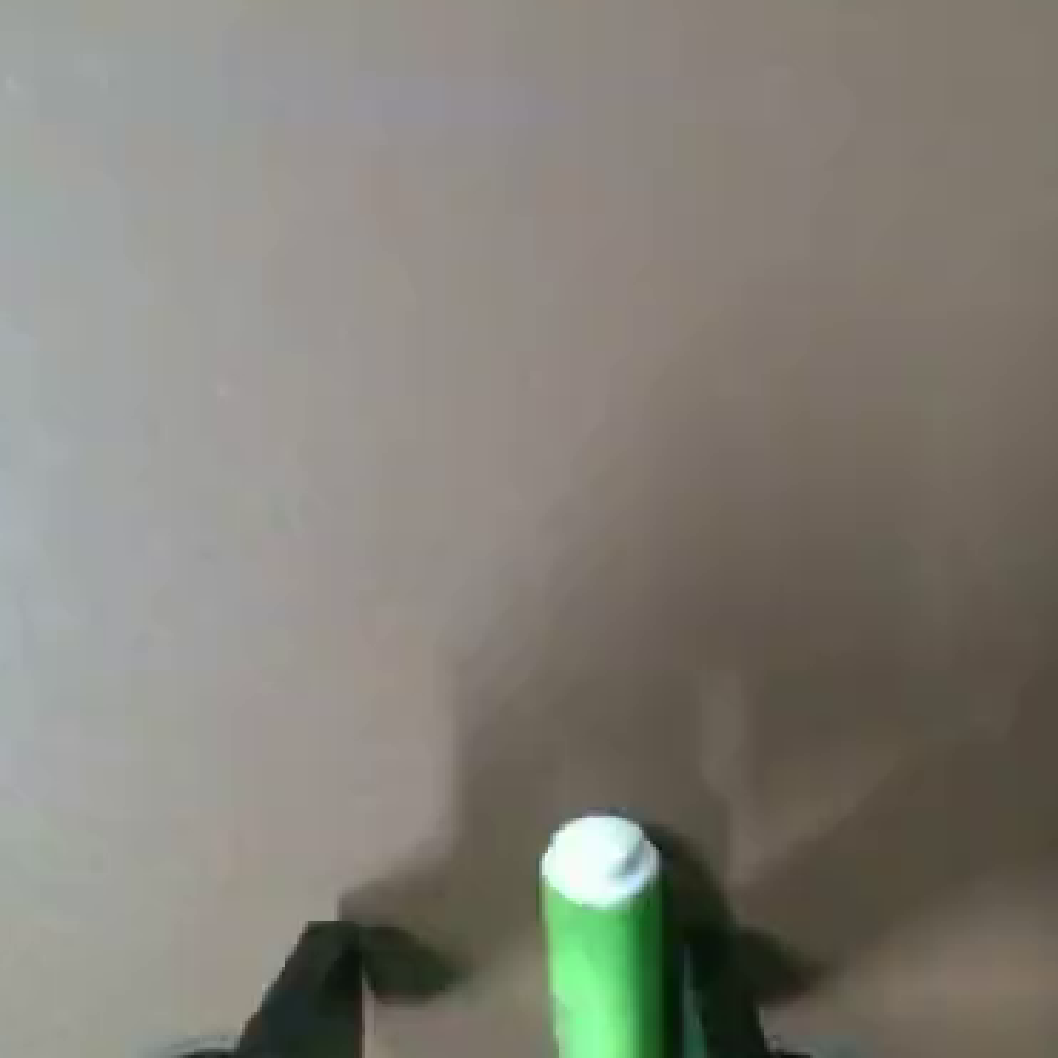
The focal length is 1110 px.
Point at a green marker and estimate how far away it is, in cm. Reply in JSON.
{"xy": [603, 876], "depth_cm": 13.8}
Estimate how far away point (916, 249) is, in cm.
12.3
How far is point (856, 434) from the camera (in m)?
0.130
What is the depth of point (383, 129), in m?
0.119
